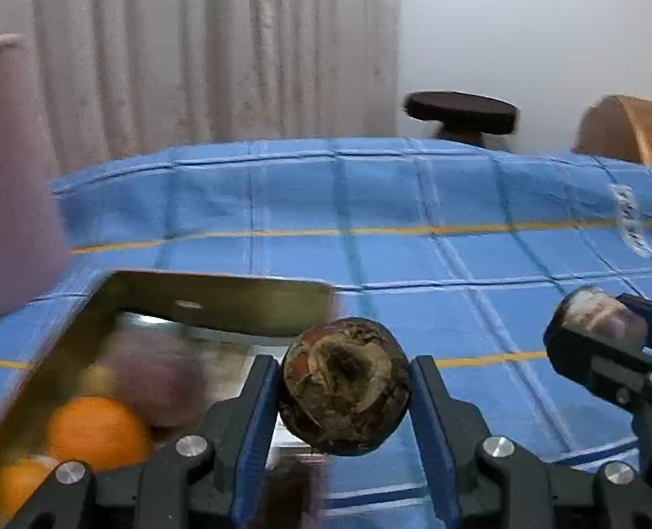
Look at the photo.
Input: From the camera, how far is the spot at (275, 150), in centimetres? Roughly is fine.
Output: 39 cm
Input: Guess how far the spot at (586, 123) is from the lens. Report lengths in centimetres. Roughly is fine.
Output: 168 cm
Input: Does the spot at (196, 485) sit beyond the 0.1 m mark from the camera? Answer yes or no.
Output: no
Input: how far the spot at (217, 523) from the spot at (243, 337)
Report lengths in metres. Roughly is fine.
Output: 0.19 m
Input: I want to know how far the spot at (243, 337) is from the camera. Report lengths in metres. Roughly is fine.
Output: 0.25 m
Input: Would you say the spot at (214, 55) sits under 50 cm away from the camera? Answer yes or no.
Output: no
